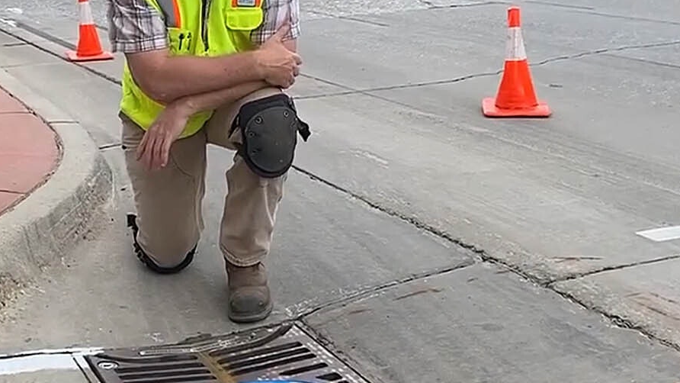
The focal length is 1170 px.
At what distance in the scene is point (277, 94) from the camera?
13.4 feet

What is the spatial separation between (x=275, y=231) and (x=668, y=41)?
6016 millimetres

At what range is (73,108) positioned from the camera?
7905 millimetres

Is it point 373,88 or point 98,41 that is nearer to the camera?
point 373,88

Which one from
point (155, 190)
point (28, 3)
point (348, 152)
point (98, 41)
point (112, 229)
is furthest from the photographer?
point (28, 3)

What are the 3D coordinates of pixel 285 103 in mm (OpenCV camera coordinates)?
(-188, -304, 4053)

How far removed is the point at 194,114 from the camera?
4.12 meters

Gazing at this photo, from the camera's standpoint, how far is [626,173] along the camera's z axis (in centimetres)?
609

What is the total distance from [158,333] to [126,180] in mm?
2090

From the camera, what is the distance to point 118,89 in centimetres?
870

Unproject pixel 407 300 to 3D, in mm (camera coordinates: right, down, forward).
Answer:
(243, 398, 4326)

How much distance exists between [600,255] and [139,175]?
186cm

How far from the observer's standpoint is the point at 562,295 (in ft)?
14.3

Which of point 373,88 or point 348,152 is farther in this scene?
point 373,88

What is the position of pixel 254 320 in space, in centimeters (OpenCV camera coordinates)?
(-31, 46, 418)

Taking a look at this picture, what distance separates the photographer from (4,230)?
14.6 ft

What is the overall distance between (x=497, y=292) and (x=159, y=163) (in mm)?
1329

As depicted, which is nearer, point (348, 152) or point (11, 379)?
point (11, 379)

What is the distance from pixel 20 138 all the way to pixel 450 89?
11.1 ft

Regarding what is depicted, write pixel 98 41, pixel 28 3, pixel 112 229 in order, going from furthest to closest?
1. pixel 28 3
2. pixel 98 41
3. pixel 112 229

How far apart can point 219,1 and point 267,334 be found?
1177 mm

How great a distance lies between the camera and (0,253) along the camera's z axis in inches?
168

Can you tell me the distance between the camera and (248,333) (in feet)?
13.5
